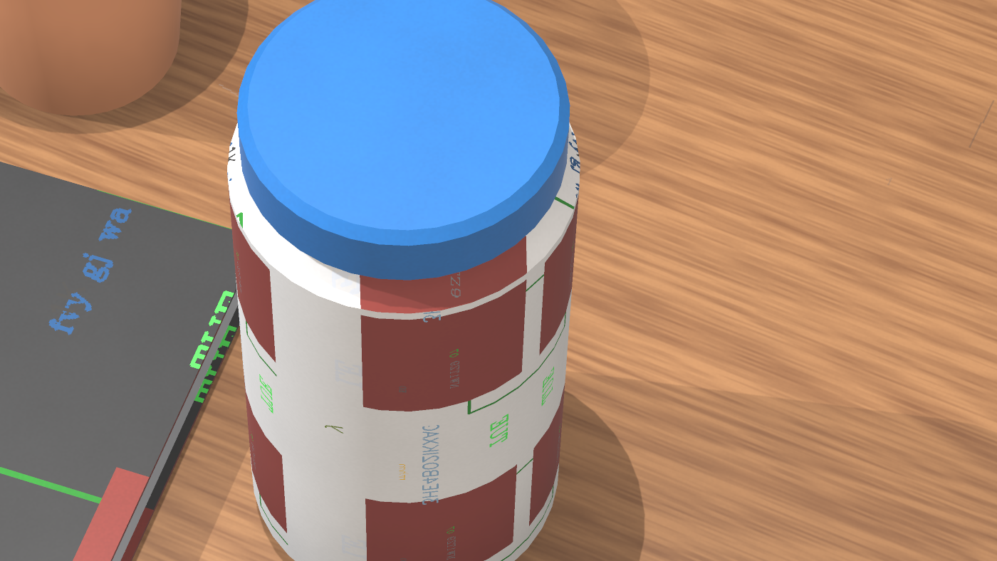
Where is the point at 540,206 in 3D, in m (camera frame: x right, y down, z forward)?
(0.008, -0.014, 0.586)

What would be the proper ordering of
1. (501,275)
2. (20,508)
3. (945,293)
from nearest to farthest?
(501,275)
(20,508)
(945,293)

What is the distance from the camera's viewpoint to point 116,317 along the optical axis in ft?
2.32

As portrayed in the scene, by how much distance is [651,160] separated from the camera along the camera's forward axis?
2.466ft

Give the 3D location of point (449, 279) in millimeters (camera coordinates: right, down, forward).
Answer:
(-9, 0, 586)

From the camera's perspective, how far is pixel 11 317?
70.5 cm

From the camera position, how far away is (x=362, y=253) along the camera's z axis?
1.892 feet

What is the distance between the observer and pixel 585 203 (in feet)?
2.44

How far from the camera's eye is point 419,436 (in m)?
0.62

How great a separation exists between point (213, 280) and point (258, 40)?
81 mm

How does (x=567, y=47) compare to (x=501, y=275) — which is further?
(x=567, y=47)

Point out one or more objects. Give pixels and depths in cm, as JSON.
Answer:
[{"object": "jar", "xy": [404, 278], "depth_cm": 58.2}]

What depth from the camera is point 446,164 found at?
22.87 inches

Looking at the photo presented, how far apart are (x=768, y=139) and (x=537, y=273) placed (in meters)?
0.17

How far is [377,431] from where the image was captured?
2.040 feet

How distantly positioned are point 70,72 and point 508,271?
0.608 feet

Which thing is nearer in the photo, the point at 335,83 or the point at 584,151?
the point at 335,83

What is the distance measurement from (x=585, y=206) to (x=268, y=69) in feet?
0.54
